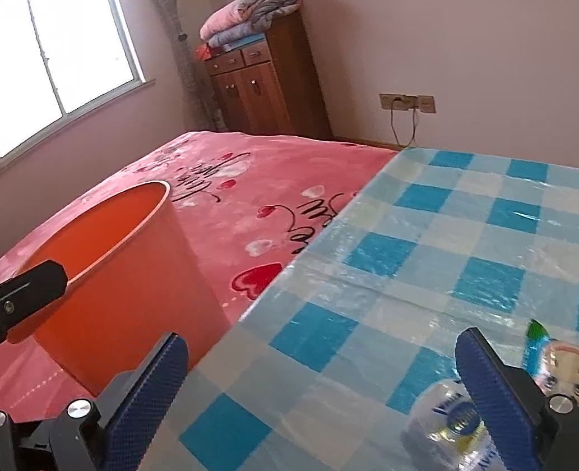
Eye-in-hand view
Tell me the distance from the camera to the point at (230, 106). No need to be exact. about 98 inches
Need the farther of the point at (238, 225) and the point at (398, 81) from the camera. the point at (398, 81)
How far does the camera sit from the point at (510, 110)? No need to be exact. about 47 inches
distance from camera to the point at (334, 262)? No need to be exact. about 13 inches
